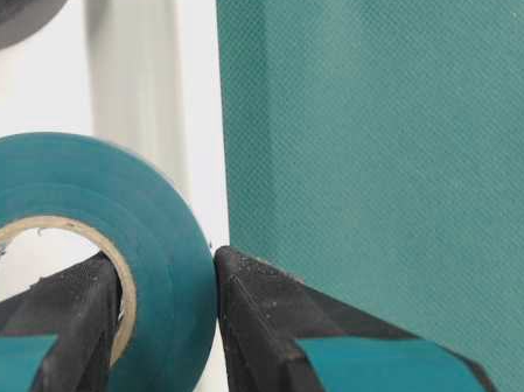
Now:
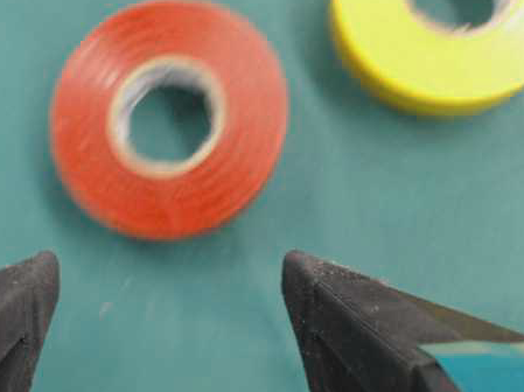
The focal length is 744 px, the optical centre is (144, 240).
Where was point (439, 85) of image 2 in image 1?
out of view
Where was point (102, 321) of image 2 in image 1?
out of view
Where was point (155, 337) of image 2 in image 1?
out of view
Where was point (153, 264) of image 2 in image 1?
out of view
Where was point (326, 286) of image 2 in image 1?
on the gripper
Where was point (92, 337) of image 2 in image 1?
out of view
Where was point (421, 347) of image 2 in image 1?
on the gripper
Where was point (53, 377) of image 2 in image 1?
out of view
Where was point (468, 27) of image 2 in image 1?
out of view
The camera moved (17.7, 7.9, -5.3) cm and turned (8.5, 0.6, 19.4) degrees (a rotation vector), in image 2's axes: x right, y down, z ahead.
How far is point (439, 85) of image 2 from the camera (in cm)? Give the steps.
In image 1: out of view, so can't triangulate
Depth by eye ≈ 22.1 cm
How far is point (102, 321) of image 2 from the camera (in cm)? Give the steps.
In image 1: out of view, so can't triangulate
Depth by eye ≈ 24.6 cm
